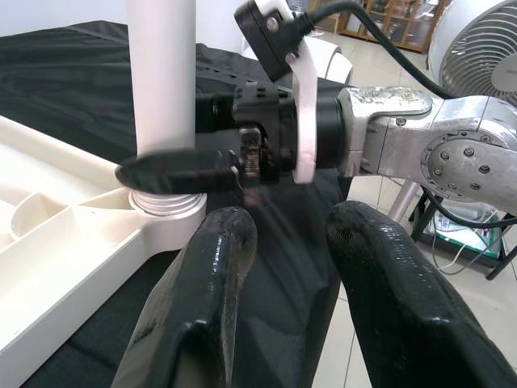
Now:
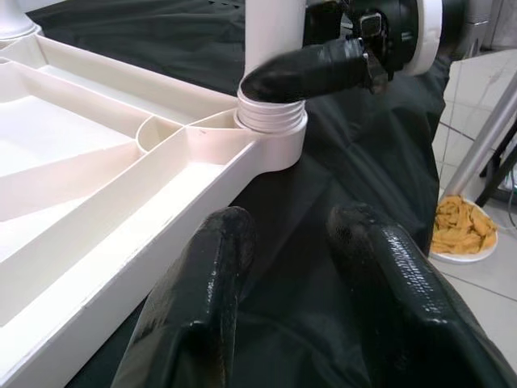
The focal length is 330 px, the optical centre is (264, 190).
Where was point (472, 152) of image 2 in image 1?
[400, 197]
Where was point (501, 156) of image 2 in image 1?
[425, 203]
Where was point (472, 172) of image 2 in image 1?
[400, 217]
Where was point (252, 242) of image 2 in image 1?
on the gripper
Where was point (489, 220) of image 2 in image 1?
hidden
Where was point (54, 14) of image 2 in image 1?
out of view
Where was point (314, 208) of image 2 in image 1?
hidden
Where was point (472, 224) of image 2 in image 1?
hidden
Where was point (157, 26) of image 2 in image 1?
[100, 70]
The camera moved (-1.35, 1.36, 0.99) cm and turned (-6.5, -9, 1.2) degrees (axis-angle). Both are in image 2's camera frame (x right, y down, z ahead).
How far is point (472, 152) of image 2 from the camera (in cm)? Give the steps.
In image 1: (400, 197)
Lens distortion: small
Corrected for the turn = (400, 197) rotated by (6.5, 9, -1.2) degrees = (466, 155)
Disparity in x = 466 − 472 = -6 px, too small to triangulate
Depth ≈ 90.5 cm
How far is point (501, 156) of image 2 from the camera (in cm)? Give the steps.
In image 1: (425, 203)
Lens distortion: small
Corrected for the turn = (425, 203) rotated by (6.5, 9, -1.2) degrees = (496, 161)
Disparity in x = 496 − 501 = -5 px, too small to triangulate
Depth ≈ 107.6 cm
